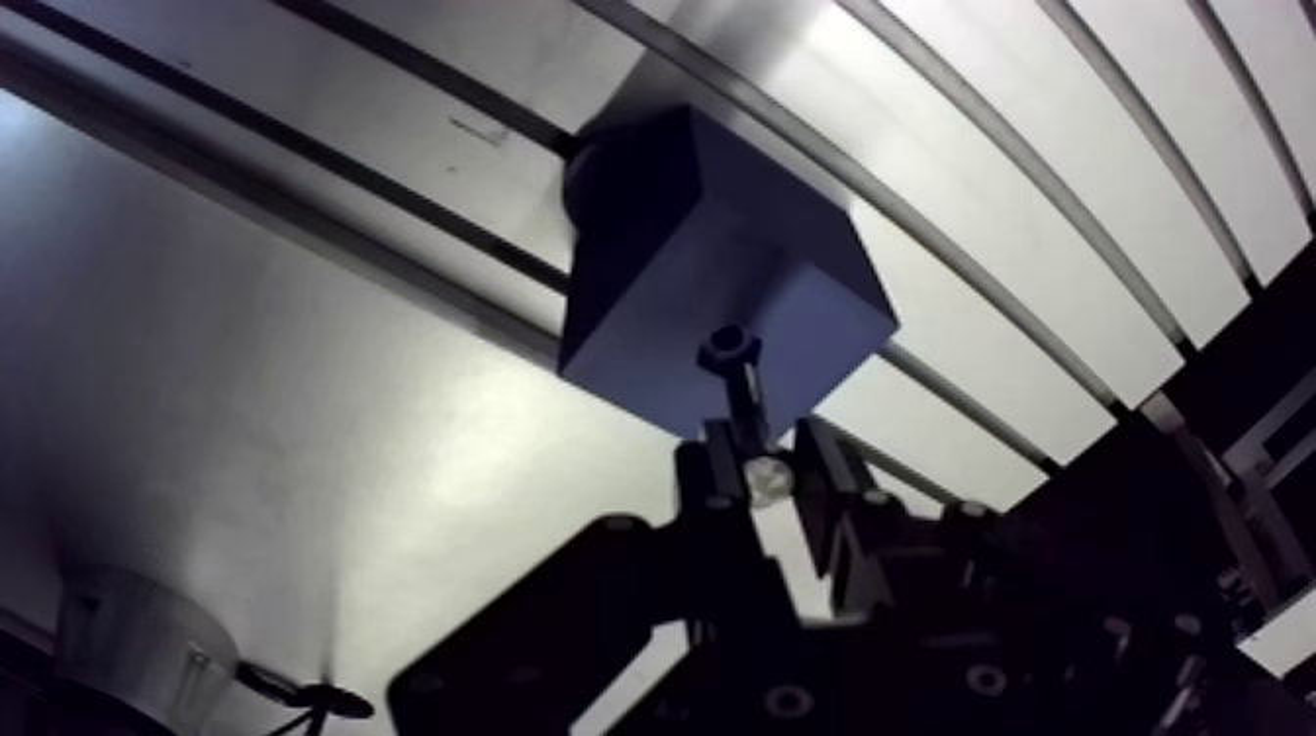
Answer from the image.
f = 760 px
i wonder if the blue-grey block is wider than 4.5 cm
yes
